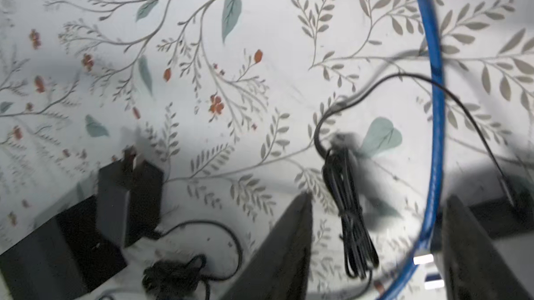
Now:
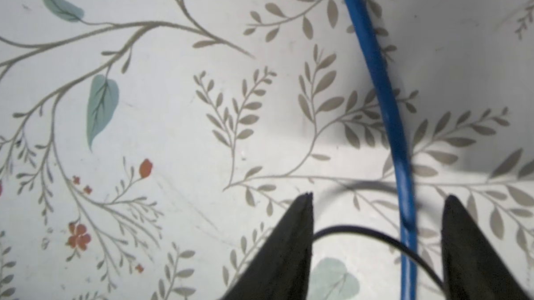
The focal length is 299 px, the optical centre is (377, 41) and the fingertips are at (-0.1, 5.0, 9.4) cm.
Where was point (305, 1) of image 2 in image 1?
out of view
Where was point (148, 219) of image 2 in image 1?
[260, 91]
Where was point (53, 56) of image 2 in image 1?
out of view
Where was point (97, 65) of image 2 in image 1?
out of view
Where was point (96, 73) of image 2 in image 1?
out of view
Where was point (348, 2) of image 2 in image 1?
out of view
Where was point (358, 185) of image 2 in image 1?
[401, 62]
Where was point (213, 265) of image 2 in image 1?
[301, 123]
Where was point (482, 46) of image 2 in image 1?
out of view
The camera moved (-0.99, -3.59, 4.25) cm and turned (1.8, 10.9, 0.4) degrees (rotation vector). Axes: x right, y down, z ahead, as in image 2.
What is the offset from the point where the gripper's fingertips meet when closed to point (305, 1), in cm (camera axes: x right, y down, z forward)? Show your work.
Match in image 1: out of view, so can't triangulate
Depth ≈ 11.0 cm
Right of the camera = (x - centre x) * depth / focal length = (305 - 377) * 11.0 / 299 = -2.6 cm
Down from the camera = (y - centre y) * depth / focal length = (1 - 41) * 11.0 / 299 = -1.5 cm
From the fingertips = (right, down, depth) - fingertips = (-2.6, -1.5, 11.0) - (-0.1, 5.0, 9.4) = (-2.5, -6.5, 1.6) cm
Between the fingers? no
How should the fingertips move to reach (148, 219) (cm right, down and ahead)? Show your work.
Match in image 1: (260, 91)
Lens distortion: small
With the camera's turn undone = (260, 91) rotated by (-1.8, -10.9, -0.4) degrees = (188, 107)
Parallax in y = 107 - 219 = -112 px
Pixels from centre = 107 - 41 = 66 px
Depth = (focal length * move down - pixels from centre * move ahead) / parallax = (299 * (-3.59) - 66 * 4.25) / (-112) = (-1073.41 - 280.5) / (-112) = -1353.91 / (-112) = 12.1 cm
Right of the camera ≈ -9.2 cm
Down from the camera ≈ 6.8 cm
From the fingertips = (right, down, depth) - fingertips = (-9.2, 6.8, 12.1) - (-0.1, 5.0, 9.4) = (-9.1, 1.8, 2.7) cm
Between the fingers? no
